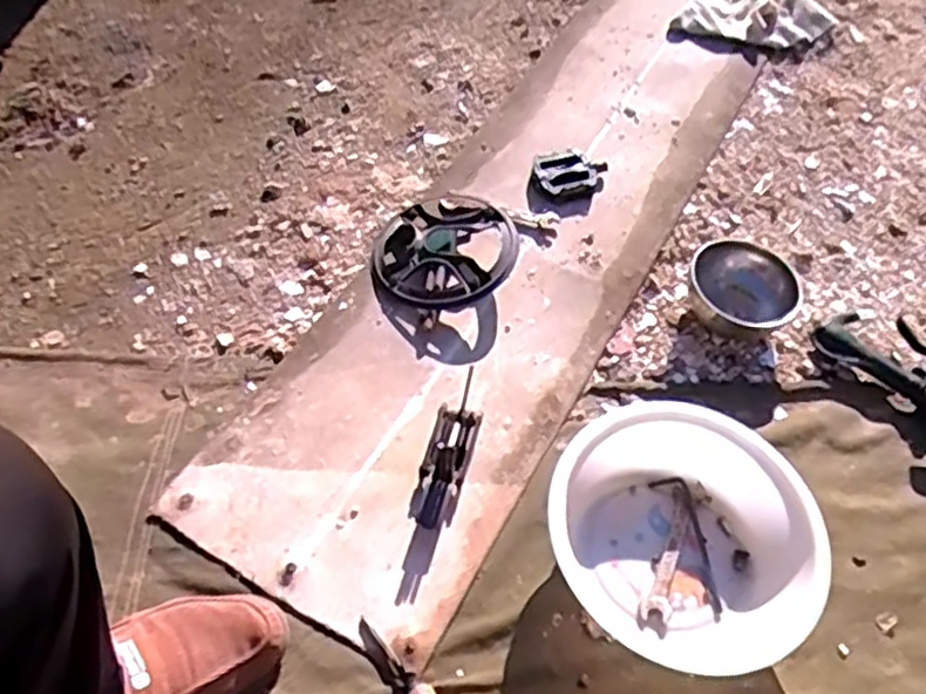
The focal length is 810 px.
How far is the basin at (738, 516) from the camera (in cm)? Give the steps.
Endpoints: (550, 539), (829, 539)
True size ≈ 26.6 cm
Size in the image = 829 - 550 = 279 px
Distance = focal length × true size / size in the image = 810 × 26.6 / 279 = 77.2 cm
